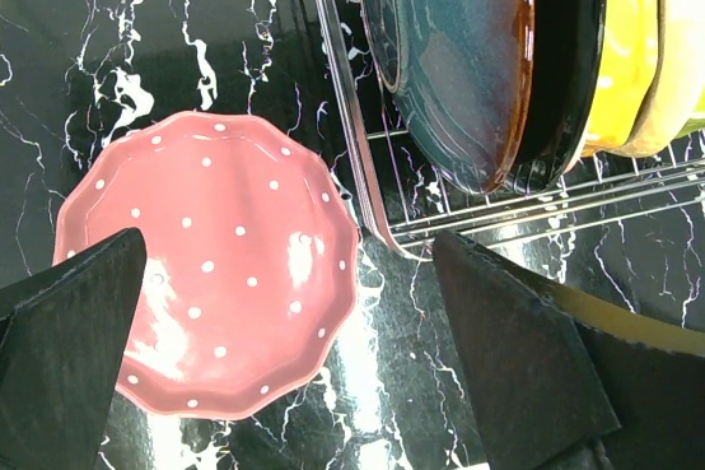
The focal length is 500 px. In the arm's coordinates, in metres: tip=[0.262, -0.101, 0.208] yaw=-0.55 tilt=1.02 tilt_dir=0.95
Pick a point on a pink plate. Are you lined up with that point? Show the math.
Pink plate: pixel (239, 213)
Where the gripper would land if lowered straight down: (263, 247)
Gap right in the image: about -0.016 m
Gap up in the image: about 0.023 m
Image right, in the arm's axes = (cos(yaw), sin(yaw)) = (cos(-0.55), sin(-0.55)) = (0.853, -0.523)
Image up, in the arm's axes = (-sin(yaw), cos(yaw)) = (0.523, 0.853)
Move = gap right * image right + gap up * image up = -0.016 * (0.853, -0.523) + 0.023 * (0.523, 0.853) = (-0.002, 0.028) m
Target = tip + move = (0.262, -0.101) + (-0.002, 0.028) = (0.260, -0.073) m
Distance to move = sqrt((-0.002)^2 + 0.028^2) = 0.028 m
Lined up (within 0.02 m)? 0.028 >= 0.02, so no
